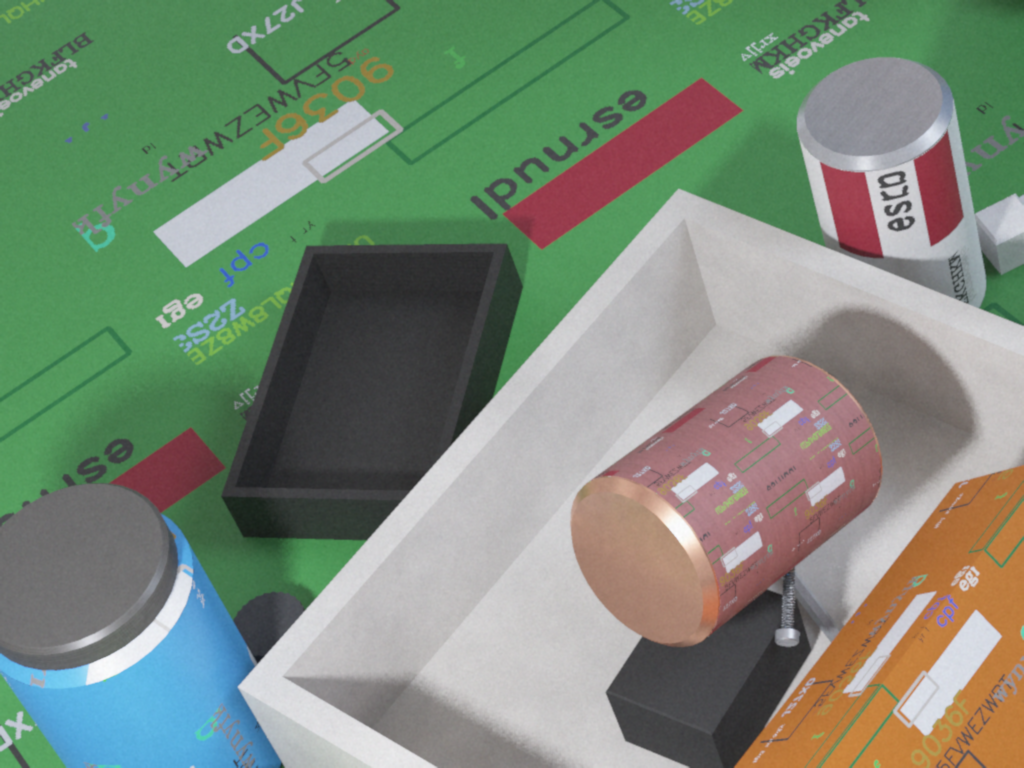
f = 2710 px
**Question:** Give me the range from the camera to the jar near (122, 637). Report lengths in meters. A rough figure will do. Digits only.
**Answer:** 1.0

**Question:** If you measured straight from point (83, 693) to the can near (893, 174) with a ruler, what would you get? Report lengths in meters. A rough figure will do. Digits only.
**Answer:** 0.4

**Question:** Need depth of the can near (893, 174) from the camera. Report lengths in meters. A rough figure will do. Digits only.
**Answer:** 1.1

**Question:** From the camera, how far is point (1001, 106)? Report lengths in meters. A rough figure will do. Digits only.
**Answer:** 1.3

**Question:** Give the depth of the block near (1002, 233) relative to the camera. Report lengths in meters. A rough figure will do. Digits only.
**Answer:** 1.2

